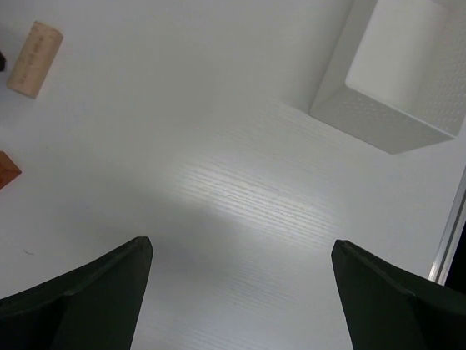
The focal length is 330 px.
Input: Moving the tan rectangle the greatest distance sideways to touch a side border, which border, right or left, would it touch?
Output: Right.
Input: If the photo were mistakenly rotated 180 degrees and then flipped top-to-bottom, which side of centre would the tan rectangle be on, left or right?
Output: Right.
